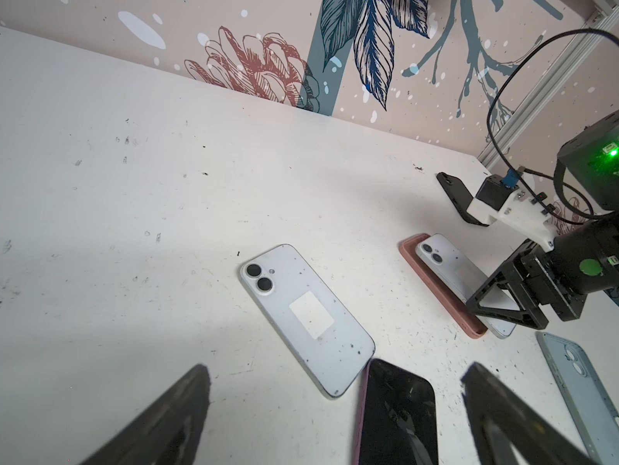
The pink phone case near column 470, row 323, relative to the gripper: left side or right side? Right.
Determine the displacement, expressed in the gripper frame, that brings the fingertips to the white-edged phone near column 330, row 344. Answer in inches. Left: 0.1 in, then down: 4.5 in, then forward: 4.4 in.
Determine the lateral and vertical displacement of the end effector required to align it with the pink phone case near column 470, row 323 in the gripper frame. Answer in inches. Right: 6.9 in, then down: 6.5 in.
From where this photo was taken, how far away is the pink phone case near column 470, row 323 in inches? 13.1 in.
